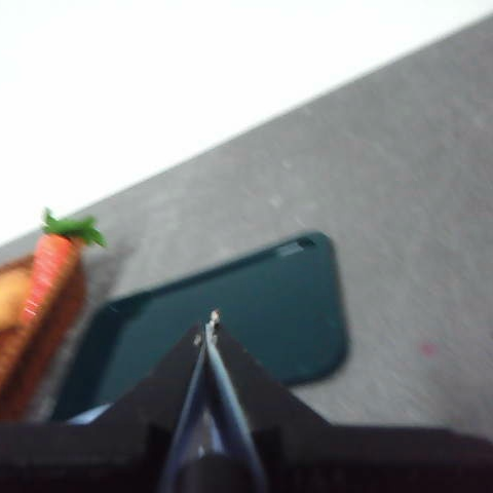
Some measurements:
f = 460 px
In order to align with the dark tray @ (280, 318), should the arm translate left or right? right
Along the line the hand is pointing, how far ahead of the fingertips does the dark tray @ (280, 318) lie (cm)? 21.2 cm
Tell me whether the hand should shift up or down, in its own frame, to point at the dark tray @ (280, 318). down
